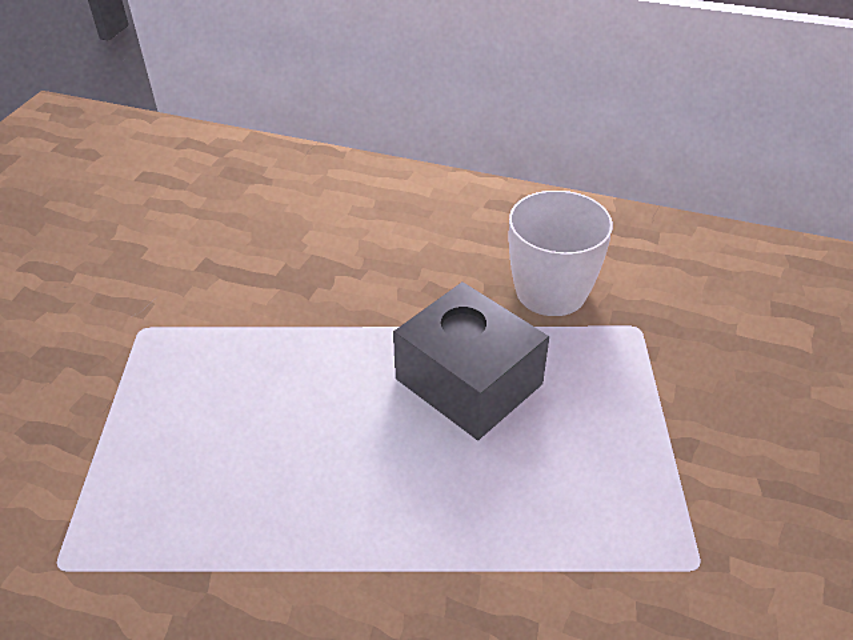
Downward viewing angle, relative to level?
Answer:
45°
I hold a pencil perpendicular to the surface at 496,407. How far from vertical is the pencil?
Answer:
90°
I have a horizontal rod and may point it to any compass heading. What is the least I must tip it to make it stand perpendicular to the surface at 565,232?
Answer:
8°
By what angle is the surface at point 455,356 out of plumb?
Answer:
90°
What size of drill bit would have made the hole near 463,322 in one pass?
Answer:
1.4 in
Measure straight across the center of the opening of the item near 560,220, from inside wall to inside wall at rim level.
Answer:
3.3 in
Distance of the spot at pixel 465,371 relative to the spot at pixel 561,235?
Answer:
8.2 in
